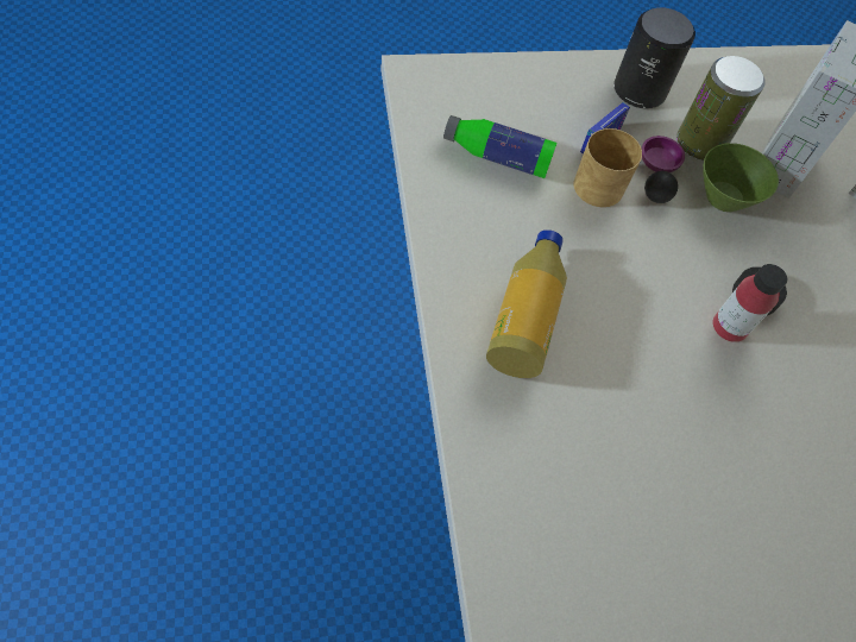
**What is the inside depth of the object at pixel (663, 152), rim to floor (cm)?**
1.3

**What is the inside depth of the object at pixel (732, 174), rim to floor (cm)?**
4.6

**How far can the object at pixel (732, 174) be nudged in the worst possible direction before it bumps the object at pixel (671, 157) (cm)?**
3.0

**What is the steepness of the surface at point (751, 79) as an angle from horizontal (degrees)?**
0

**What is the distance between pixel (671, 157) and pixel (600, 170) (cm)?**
15.3

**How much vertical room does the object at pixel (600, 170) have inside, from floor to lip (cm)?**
6.6

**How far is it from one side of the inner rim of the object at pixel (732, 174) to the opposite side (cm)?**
9.0

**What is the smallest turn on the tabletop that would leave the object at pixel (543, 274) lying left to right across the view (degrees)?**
73

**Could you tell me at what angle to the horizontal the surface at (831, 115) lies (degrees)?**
90

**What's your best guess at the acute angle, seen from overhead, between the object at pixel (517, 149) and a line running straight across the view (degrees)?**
19

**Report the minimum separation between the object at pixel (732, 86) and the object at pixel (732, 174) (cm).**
1.1

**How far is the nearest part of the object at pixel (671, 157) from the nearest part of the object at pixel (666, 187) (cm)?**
1.3

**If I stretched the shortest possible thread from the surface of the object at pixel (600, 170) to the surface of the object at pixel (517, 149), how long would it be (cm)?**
3.4

